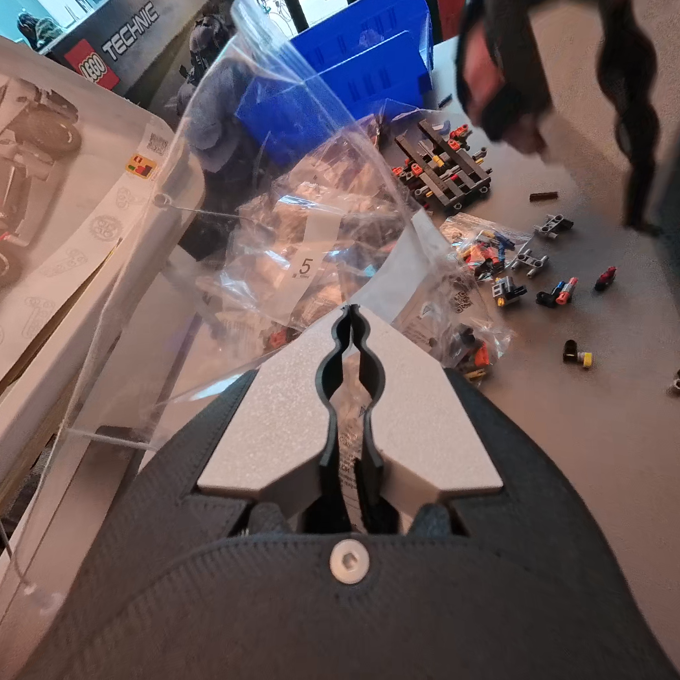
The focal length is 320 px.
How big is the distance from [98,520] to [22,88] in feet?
1.30

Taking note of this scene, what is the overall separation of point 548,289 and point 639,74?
0.507ft

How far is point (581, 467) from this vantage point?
0.651 ft

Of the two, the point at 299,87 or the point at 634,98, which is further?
the point at 299,87

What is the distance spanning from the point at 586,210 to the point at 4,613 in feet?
2.34

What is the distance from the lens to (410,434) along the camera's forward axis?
0.07 m

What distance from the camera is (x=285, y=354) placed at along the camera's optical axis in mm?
102

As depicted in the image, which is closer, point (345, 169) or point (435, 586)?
point (435, 586)

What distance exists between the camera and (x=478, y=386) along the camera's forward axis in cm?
25.0

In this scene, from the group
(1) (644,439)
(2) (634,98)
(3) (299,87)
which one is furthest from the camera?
(3) (299,87)

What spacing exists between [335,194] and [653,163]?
12.16 inches

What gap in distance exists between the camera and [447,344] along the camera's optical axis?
0.22 m

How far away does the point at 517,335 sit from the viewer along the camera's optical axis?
256mm

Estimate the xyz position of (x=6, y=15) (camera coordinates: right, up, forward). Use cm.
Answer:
(-373.6, 363.8, 373.7)

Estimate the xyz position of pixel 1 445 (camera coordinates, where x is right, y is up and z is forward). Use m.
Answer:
(-0.177, -0.055, 0.173)

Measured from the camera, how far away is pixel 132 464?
377 mm

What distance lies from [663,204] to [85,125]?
1.458 ft

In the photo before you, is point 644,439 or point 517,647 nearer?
point 517,647

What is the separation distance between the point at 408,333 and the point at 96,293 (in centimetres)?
19.7

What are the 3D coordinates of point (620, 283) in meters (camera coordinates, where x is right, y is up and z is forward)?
(0.222, 0.044, 0.241)

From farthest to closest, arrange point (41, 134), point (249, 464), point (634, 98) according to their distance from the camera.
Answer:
point (41, 134)
point (634, 98)
point (249, 464)

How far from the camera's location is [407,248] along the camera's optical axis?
172mm

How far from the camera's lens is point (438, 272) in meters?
0.18
